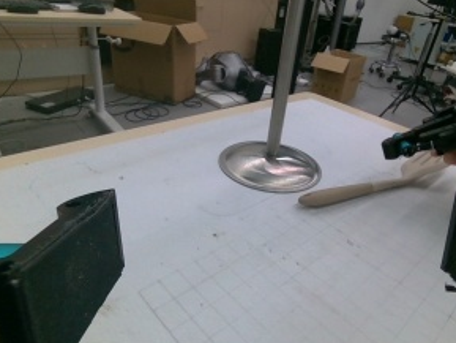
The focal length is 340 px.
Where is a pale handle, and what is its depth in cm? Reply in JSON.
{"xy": [322, 198], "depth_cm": 42.3}
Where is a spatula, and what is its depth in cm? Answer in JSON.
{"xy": [423, 165], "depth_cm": 50.0}
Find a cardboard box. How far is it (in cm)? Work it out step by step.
Location: (153, 56)
Edges: (112, 49), (194, 49)
Span in the image = 194 − 112 = 82 px
True span ≈ 55.9 cm
Distance from the camera = focal length × true span ÷ span in the image = 340 × 55.9 ÷ 82 = 231.8 cm
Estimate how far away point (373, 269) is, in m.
0.343
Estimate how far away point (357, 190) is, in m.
0.452
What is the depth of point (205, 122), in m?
0.614
